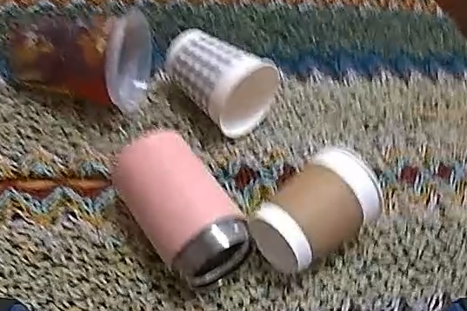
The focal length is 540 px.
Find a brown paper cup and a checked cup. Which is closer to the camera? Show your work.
Brown paper cup: pixel (316, 208), depth ≈ 35.8 cm
Checked cup: pixel (220, 81), depth ≈ 42.0 cm
Compare the depths: 35.8 < 42.0
Answer: brown paper cup
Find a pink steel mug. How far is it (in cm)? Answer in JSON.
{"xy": [176, 208], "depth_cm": 34.2}
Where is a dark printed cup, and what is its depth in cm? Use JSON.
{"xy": [64, 56], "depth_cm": 41.7}
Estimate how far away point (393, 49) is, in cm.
57.9
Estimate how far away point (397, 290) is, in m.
0.39
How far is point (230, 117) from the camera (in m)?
0.45
